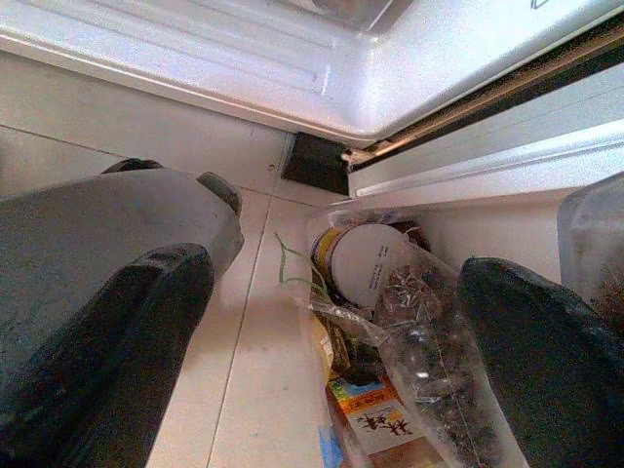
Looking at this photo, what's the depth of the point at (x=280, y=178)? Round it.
22 in

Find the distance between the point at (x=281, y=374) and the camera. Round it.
22 in

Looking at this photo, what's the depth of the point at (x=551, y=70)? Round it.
8 in

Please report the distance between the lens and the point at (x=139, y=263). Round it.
3 in

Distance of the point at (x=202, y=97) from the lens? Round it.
17 in

